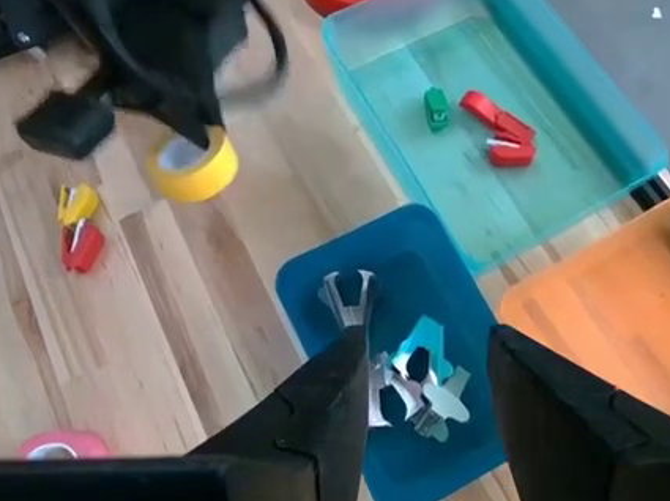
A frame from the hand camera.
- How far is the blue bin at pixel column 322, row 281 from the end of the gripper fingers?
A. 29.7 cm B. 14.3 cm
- A
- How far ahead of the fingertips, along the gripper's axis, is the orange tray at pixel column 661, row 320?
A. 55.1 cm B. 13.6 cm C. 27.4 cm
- C
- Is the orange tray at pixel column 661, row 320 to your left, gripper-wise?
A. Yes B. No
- B
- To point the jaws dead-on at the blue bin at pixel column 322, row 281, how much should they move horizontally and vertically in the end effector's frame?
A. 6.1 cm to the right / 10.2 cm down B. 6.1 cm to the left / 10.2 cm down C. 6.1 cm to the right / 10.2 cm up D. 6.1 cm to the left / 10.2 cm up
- B
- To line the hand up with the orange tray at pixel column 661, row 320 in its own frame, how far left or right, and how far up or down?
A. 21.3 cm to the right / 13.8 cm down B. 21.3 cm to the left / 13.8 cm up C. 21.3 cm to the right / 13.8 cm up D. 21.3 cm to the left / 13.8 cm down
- A
